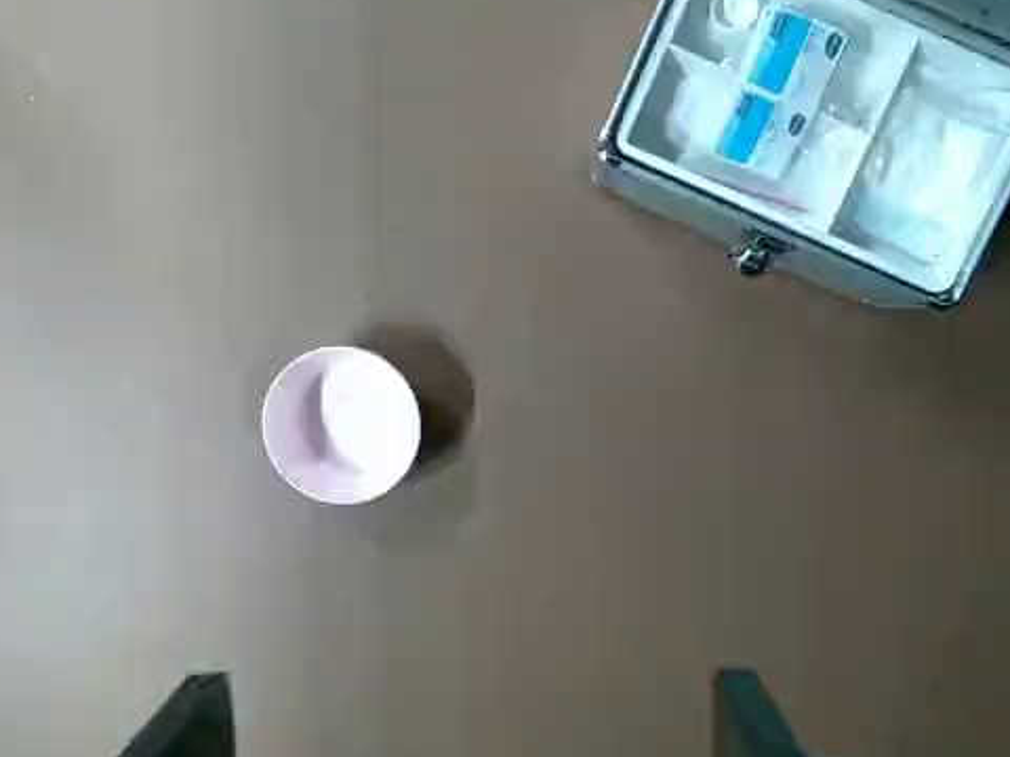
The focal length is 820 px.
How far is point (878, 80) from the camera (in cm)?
50.4
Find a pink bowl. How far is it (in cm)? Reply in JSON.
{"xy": [341, 423], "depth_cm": 64.8}
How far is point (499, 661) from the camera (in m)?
0.664
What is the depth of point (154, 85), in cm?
62.5
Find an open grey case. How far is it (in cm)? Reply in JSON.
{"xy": [838, 95], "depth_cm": 50.6}
